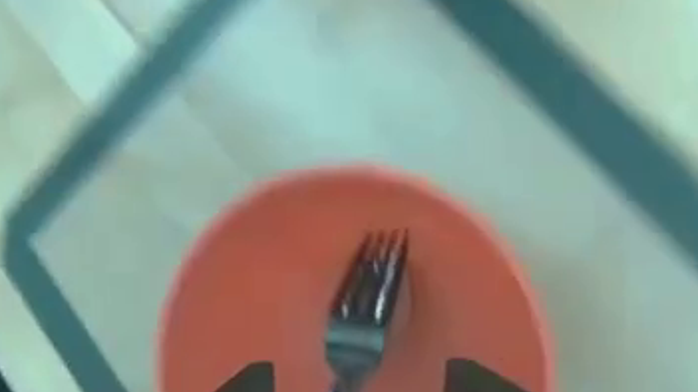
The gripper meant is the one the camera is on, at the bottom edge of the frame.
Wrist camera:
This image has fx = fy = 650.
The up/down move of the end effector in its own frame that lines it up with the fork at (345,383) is 0.071 metres down.
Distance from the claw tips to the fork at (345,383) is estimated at 0.144 metres.
